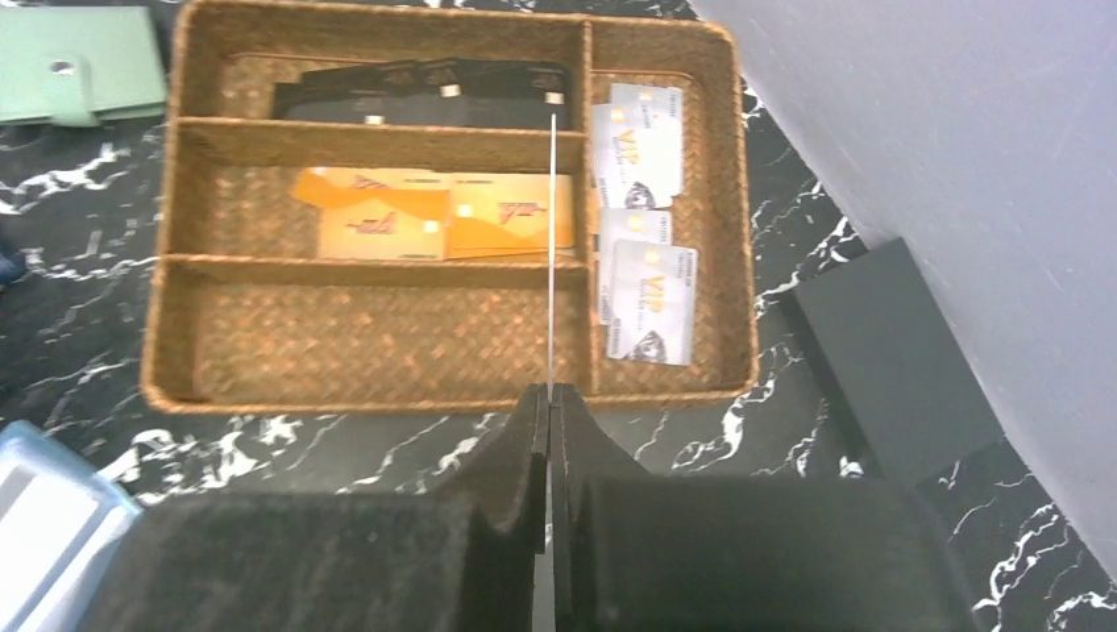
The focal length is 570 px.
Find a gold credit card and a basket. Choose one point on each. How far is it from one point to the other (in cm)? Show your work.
Gold credit card: pixel (385, 229), depth ~ 38.8 cm
Basket: pixel (293, 332), depth ~ 37.8 cm
Offset in the image plane ~ 9.1 cm
Depth offset = 38.8 - 37.8 = 1.0 cm
Straight-line distance = sqrt(offset in the image plane**2 + depth offset**2) = sqrt(9.1**2 + 1.0**2) = 9.2 cm
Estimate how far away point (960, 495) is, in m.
0.417
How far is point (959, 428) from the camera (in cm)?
39.8
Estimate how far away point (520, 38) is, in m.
0.387
